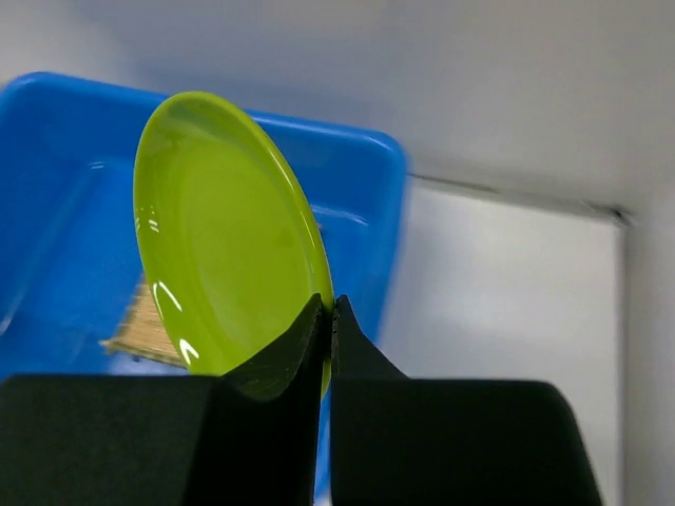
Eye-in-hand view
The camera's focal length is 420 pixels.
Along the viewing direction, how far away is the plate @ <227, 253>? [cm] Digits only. 20.1
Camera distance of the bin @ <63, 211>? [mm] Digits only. 579
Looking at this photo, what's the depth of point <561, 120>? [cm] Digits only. 44.5
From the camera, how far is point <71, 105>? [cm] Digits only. 50.6
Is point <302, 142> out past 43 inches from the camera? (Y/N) N
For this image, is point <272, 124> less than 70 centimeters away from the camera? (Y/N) Y
